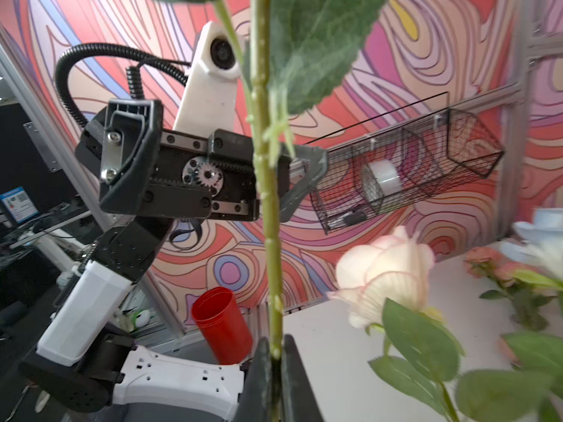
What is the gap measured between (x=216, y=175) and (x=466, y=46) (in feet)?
2.194

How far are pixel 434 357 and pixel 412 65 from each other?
1.958ft

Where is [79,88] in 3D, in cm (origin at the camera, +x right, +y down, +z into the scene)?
(-41.3, -23.5, 49.2)

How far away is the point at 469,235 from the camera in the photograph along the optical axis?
2.604 feet

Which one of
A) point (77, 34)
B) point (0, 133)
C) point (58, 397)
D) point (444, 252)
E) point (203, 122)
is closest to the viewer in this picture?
point (203, 122)

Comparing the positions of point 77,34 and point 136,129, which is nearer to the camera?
point 136,129

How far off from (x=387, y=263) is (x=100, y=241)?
0.288m

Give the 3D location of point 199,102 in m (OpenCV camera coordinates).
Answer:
(-0.068, -0.085, 0.204)

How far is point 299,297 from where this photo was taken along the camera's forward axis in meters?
0.796

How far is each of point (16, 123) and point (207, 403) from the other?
693 mm

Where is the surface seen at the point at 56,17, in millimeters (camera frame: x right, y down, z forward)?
(-418, -339, 443)

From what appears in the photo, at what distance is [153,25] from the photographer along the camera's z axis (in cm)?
46.8

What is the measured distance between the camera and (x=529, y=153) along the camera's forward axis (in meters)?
0.656

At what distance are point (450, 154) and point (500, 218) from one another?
11.60 inches

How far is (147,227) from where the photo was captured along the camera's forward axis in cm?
26.0

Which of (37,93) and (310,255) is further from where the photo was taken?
(310,255)

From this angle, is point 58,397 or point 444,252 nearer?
point 58,397

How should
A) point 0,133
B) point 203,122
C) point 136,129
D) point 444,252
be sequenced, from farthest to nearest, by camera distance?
1. point 444,252
2. point 0,133
3. point 203,122
4. point 136,129

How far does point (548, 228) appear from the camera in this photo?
169 millimetres

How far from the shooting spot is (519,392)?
0.142 metres

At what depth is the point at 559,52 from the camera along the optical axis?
527 mm

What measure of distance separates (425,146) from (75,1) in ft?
2.554

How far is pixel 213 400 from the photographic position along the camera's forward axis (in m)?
0.398
